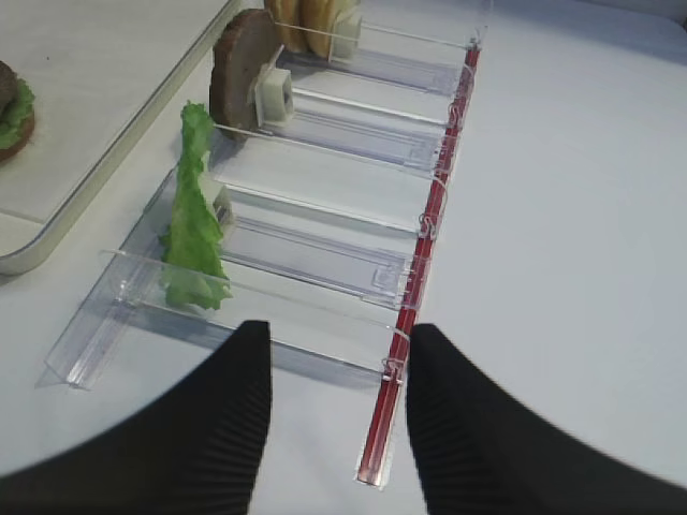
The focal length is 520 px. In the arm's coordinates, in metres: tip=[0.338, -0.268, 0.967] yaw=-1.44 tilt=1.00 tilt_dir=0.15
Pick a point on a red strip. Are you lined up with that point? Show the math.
Red strip: pixel (370, 469)
Where the gripper would land if lowered straight down: (353, 491)
Gap right in the picture ≈ 0.009 m
Gap up in the picture ≈ 0.011 m
Picture right, in the arm's axes = (cos(yaw), sin(yaw)) = (cos(-1.44), sin(-1.44)) = (0.130, -0.991)
Picture up, in the arm's axes = (-sin(yaw), cos(yaw)) = (0.991, 0.130)
Move = gap right × picture right + gap up × picture up = 0.009 × (0.130, -0.991) + 0.011 × (0.991, 0.130) = (0.012, -0.007) m
Goal = tip + move = (0.338, -0.268) + (0.012, -0.007) = (0.350, -0.275) m
Distance to move = √(0.012² + (-0.007)²) = 0.014 m
Lined up (within 0.02 m)? 0.014 < 0.02, so yes
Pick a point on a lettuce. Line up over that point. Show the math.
Lettuce: pixel (191, 238)
Where the gripper would land if lowered straight down: (353, 491)
Gap right in the picture ≈ -0.082 m
Gap up in the picture ≈ 0.110 m
Picture right, in the arm's axes = (cos(yaw), sin(yaw)) = (cos(-1.44), sin(-1.44)) = (0.130, -0.991)
Picture up, in the arm's axes = (-sin(yaw), cos(yaw)) = (0.991, 0.130)
Move = gap right × picture right + gap up × picture up = -0.082 × (0.130, -0.991) + 0.110 × (0.991, 0.130) = (0.098, 0.096) m
Goal = tip + move = (0.338, -0.268) + (0.098, 0.096) = (0.436, -0.172) m
Distance to move = √(0.098² + 0.096²) = 0.137 m
Lined up to begin with (within 0.02 m)? 0.137 ≥ 0.02, so no
